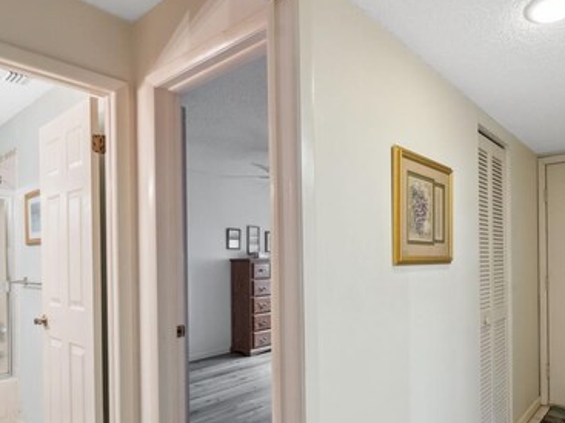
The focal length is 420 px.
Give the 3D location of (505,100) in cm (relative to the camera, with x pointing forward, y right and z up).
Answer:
(225, 126, 62)

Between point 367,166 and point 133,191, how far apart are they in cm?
116

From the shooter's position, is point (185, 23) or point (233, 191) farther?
point (233, 191)

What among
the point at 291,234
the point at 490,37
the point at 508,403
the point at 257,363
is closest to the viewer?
the point at 291,234

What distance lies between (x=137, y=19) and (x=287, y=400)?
1863mm

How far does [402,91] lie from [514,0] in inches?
19.9

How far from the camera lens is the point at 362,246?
1.48 m

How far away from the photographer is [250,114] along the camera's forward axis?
3632mm

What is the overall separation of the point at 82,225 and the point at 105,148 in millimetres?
393

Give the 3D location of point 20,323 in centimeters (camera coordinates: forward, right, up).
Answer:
(353, -190, -87)

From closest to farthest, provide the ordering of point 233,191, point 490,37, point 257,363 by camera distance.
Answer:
point 490,37 → point 257,363 → point 233,191

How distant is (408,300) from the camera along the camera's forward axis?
65.3 inches

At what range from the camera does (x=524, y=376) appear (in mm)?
2803

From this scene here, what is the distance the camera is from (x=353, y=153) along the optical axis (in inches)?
58.0

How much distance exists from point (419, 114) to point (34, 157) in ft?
9.19

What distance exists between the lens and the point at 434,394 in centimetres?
177

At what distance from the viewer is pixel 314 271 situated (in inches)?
50.6

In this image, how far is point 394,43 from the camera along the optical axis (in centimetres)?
172

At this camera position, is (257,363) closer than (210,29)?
No

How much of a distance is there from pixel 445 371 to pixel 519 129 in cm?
180

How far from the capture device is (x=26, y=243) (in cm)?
351

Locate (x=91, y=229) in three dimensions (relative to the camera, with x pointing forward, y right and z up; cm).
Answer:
(219, -86, -10)

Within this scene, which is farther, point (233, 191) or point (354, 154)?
point (233, 191)
